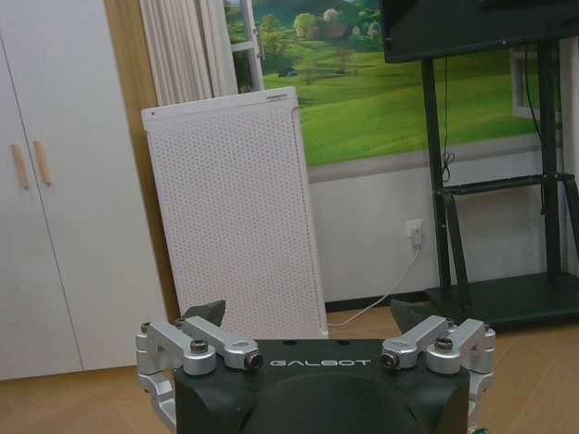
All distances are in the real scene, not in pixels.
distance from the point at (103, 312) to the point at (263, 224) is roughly 0.75m
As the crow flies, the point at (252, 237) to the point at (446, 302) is 0.94m.
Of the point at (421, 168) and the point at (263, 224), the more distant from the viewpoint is the point at (421, 168).
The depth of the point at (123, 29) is 1.42m.
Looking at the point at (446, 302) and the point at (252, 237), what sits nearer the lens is the point at (252, 237).
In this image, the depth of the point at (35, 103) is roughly 1.34m.
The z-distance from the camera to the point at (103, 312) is 1.45m.
